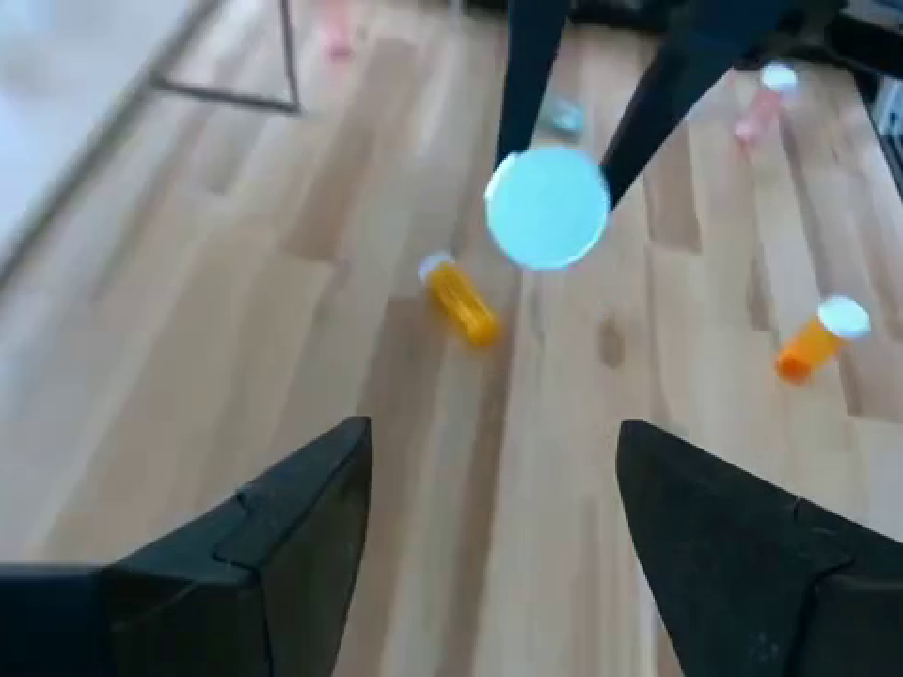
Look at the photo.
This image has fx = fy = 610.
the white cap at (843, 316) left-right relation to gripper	right
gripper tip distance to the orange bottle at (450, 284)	29.7 cm
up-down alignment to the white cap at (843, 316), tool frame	down 5.2 cm
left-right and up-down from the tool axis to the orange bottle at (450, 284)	left 1.2 cm, then down 4.5 cm
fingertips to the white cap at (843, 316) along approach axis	24.7 cm
